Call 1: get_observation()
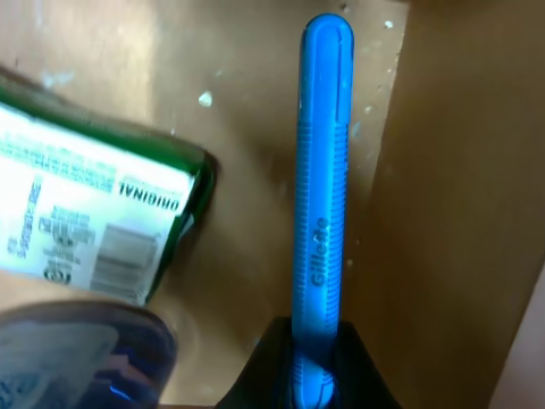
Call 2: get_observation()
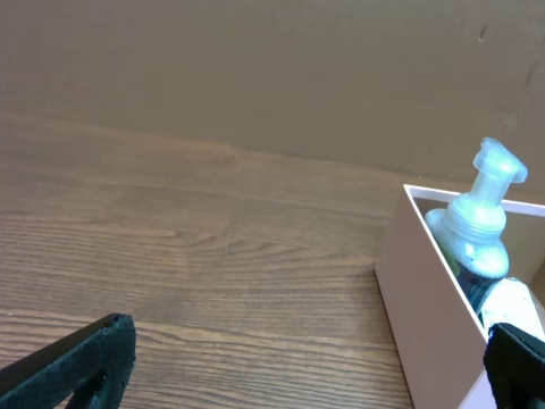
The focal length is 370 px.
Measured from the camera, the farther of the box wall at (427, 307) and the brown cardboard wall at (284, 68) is the brown cardboard wall.
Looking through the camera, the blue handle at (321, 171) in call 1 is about 2.8 inches away.
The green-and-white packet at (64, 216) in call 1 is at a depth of 4.4 inches.
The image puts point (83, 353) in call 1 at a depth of 5.1 inches.
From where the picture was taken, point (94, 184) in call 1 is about 4.3 inches away.
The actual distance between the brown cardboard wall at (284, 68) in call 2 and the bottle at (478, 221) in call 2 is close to 14.8 inches.
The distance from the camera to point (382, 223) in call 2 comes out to 18.4 inches.
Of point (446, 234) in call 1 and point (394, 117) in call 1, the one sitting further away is point (394, 117) in call 1.
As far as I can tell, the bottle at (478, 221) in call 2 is 10.0 inches from the camera.
